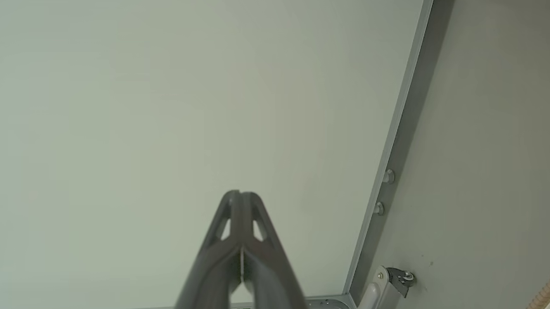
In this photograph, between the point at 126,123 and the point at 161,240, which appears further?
the point at 161,240

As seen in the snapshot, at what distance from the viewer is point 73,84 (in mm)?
548

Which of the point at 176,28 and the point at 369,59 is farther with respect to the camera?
the point at 369,59

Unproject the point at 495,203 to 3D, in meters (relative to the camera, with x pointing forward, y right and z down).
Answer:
(0.569, 0.371, 0.085)

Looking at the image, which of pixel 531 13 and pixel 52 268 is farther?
pixel 52 268

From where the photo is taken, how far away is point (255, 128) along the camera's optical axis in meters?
0.669

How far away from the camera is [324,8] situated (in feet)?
1.953

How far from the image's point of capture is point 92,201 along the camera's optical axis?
650 mm

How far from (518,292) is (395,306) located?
1.198 ft

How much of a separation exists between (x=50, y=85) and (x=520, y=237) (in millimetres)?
847

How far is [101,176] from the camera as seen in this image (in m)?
0.631

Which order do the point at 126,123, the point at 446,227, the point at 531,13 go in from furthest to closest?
1. the point at 446,227
2. the point at 126,123
3. the point at 531,13

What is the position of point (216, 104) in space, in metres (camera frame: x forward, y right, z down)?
(0.630, -0.120, -0.101)

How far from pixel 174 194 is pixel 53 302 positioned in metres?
0.504

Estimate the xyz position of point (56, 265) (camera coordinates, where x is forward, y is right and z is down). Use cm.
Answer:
(70.3, -55.6, 28.4)

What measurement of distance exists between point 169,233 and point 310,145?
0.402 meters

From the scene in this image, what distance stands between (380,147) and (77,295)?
87.3 cm

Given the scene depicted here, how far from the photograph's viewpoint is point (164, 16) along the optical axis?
544 millimetres

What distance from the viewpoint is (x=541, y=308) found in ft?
1.100

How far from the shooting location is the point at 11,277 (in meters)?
0.688

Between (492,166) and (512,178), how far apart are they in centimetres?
4.4

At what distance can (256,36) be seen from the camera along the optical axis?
0.592 meters

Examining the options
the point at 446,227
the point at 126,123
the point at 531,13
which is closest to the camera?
the point at 531,13
